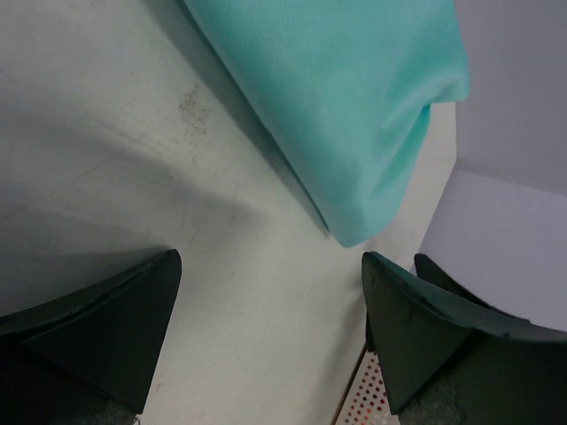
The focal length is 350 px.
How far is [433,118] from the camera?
0.423 m

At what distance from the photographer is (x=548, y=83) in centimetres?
39.3

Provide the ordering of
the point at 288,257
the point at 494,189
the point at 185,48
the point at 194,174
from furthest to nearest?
the point at 494,189 > the point at 288,257 > the point at 194,174 > the point at 185,48

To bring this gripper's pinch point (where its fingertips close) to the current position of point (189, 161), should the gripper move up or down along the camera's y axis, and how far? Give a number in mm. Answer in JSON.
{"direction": "up", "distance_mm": 39}

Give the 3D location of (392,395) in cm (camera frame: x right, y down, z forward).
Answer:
(3.5, 5.6, 10.7)

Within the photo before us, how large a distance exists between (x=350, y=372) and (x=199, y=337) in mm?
408

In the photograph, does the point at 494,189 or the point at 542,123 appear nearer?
the point at 542,123

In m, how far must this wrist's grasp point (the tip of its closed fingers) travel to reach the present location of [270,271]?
0.077

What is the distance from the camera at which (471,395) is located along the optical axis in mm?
64

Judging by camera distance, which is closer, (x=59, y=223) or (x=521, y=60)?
(x=59, y=223)

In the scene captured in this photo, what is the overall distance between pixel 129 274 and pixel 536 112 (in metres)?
0.531

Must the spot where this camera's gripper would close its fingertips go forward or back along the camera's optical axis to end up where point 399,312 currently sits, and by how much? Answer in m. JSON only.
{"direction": "back", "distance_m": 0.049}

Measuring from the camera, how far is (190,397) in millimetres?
198

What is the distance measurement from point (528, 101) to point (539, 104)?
1.2 centimetres

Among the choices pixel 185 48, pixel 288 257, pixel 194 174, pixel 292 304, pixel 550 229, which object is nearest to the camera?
pixel 185 48

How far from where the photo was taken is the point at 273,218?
20.5cm

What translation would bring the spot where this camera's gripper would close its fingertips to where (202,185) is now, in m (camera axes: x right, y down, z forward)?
(-0.029, -0.031, 0.002)

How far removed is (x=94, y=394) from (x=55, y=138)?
0.070 metres

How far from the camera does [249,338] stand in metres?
0.231

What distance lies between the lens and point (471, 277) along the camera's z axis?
26.40 inches

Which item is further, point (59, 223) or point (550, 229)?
point (550, 229)

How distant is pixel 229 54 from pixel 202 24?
0.013 metres

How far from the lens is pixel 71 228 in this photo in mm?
111

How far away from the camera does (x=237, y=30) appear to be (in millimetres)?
115

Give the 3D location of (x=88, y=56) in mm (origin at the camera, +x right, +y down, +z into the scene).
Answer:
(-55, -46, 98)

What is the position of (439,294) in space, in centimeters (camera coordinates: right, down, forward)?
(4.3, 2.1, 9.5)

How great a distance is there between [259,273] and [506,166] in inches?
23.56
